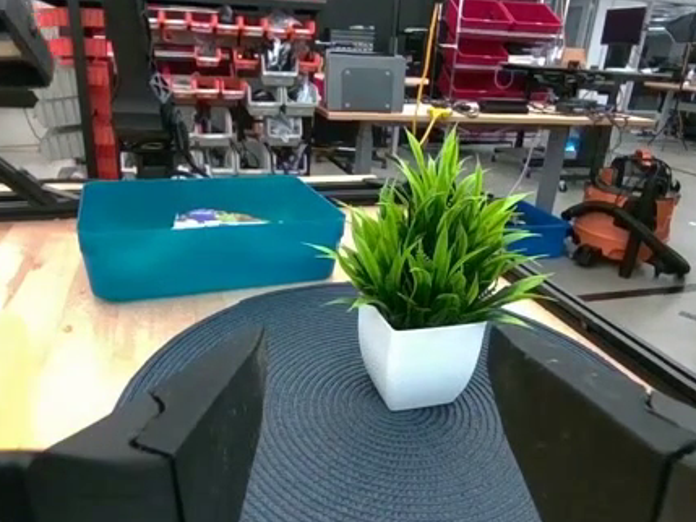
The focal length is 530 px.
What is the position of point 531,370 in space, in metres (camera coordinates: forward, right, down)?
(0.089, 0.031, 0.018)

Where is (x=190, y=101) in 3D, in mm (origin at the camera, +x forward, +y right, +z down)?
(2078, -633, -641)

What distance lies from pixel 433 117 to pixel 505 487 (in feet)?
6.99

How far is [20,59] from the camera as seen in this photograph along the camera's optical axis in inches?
9.90

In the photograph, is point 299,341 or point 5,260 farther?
point 5,260

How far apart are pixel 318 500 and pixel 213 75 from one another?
83.56 inches

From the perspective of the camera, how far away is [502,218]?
0.33 metres

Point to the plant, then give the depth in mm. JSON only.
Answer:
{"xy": [432, 227], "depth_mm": 318}

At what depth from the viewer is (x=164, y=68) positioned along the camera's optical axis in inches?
82.82

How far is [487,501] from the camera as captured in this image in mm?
294

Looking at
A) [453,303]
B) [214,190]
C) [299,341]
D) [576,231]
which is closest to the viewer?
[453,303]

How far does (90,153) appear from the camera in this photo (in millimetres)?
2415

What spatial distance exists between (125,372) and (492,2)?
3773mm

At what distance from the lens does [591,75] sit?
3441 mm

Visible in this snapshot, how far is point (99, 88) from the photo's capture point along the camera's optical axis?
2344mm

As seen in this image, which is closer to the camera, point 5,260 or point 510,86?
point 5,260

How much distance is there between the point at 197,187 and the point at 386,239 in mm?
372

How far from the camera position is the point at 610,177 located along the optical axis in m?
2.73
